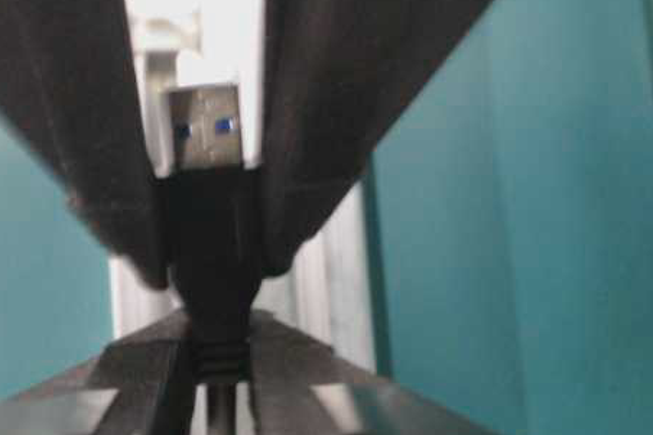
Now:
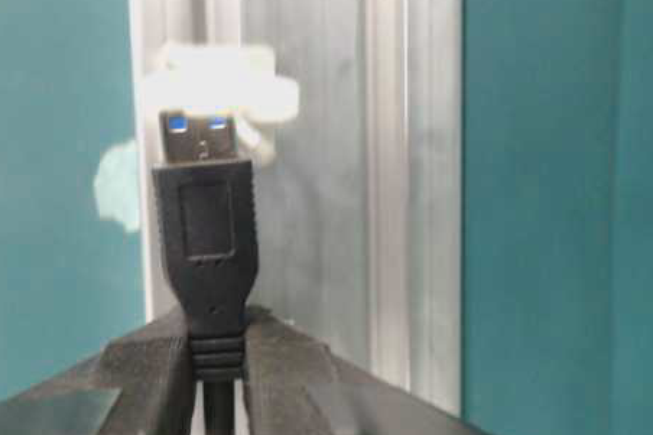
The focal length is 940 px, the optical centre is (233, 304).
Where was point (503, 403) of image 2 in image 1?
[418, 290]
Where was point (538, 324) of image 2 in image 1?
[440, 223]
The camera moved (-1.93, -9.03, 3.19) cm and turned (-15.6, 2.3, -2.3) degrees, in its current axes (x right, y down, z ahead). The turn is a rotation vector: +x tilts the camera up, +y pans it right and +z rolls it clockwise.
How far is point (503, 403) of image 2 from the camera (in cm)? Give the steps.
In image 1: (418, 290)
Lens distortion: small
Corrected for the turn = (418, 290) rotated by (15.6, -2.3, 2.3) degrees = (391, 35)
Disparity in y = 35 - 403 = -368 px
Pixels from centre = 35 - 304 = -269 px
Depth = (focal length * move down - pixels from centre * move ahead) / disparity = (940 * (-9.03) - (-269) * 3.19) / (-368) = (-8488.2 - (-858.11)) / (-368) = -7630.09 / (-368) = 20.7 cm
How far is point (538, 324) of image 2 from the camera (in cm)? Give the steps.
In image 1: (440, 223)
Lens distortion: small
Corrected for the turn = (440, 223) rotated by (15.6, -2.3, 2.3) degrees = (421, -38)
Disparity in y = -38 - 324 = -362 px
Pixels from centre = -38 - 304 = -342 px
Depth = (focal length * move down - pixels from centre * move ahead) / disparity = (940 * (-9.03) - (-342) * 3.19) / (-362) = (-8488.2 - (-1090.98)) / (-362) = -7397.22 / (-362) = 20.4 cm
